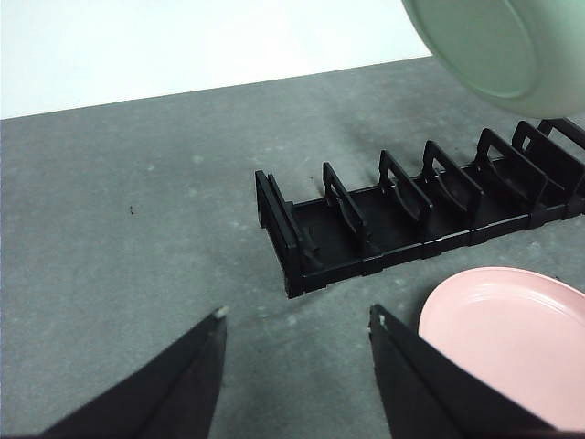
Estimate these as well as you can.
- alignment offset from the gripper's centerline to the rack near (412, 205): Right: 126 mm, down: 76 mm
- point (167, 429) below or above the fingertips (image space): Below
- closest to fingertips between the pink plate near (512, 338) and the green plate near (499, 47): The green plate
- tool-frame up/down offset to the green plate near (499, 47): Up: 81 mm
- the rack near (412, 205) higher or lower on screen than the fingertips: Higher
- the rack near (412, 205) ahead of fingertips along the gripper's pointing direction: 337 mm
